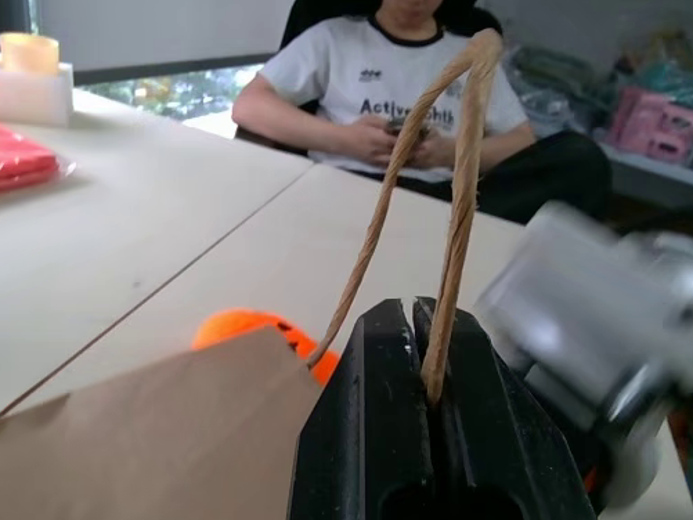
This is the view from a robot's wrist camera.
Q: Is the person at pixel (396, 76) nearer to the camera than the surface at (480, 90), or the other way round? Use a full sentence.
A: Looking at the surface at (480, 90) and the person at pixel (396, 76), what sits nearer the lens is the surface at (480, 90).
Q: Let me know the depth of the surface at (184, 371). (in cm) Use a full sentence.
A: From where the picture was taken, the surface at (184, 371) is about 29.6 centimeters away.
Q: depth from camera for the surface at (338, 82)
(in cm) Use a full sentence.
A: Along the camera's viewing axis, the surface at (338, 82) is 113.3 centimeters out.
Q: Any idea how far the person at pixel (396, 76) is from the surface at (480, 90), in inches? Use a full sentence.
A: The segment joining the person at pixel (396, 76) and the surface at (480, 90) has a length of 44.2 inches.
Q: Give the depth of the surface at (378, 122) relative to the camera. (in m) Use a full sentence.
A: Along the camera's viewing axis, the surface at (378, 122) is 1.028 meters out.
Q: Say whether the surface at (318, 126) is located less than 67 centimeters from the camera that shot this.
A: No.
